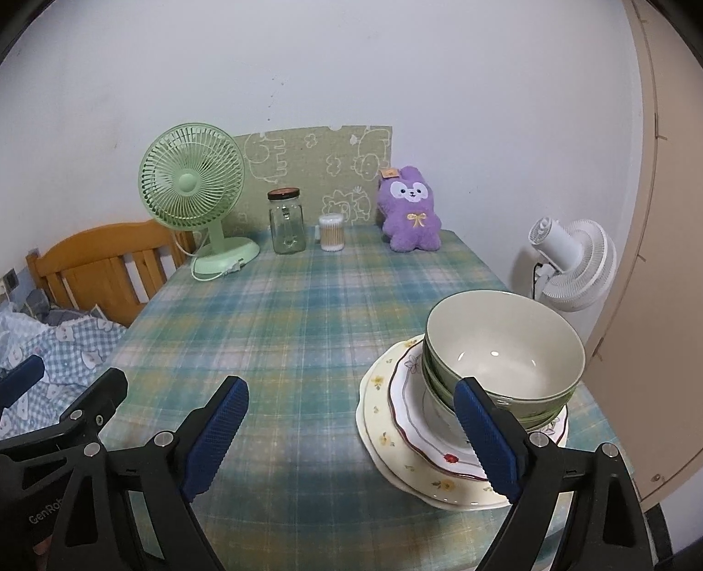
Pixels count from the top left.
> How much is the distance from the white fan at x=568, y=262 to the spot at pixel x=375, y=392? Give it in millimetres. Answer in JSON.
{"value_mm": 709}
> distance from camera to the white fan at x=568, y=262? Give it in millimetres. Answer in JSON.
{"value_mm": 618}
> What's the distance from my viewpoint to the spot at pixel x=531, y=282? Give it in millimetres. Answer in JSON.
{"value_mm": 895}
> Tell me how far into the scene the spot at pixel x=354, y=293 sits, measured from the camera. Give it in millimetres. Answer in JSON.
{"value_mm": 488}
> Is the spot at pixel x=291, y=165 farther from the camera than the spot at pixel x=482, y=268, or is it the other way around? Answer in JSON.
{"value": "spot at pixel x=291, y=165"}
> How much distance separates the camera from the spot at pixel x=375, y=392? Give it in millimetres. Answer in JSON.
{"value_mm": 253}
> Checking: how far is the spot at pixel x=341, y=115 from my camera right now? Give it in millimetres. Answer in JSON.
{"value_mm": 615}
